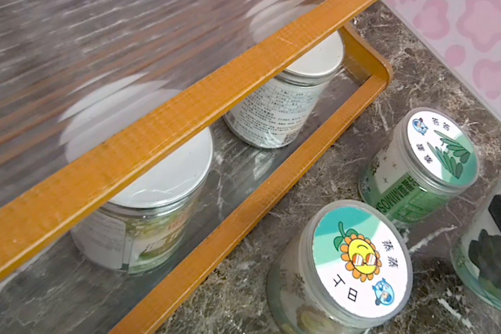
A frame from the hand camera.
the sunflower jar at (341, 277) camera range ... 281 millimetres.
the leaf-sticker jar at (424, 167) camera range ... 366 millimetres.
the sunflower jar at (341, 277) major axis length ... 113 millimetres.
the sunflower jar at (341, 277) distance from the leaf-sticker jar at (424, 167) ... 137 millimetres.
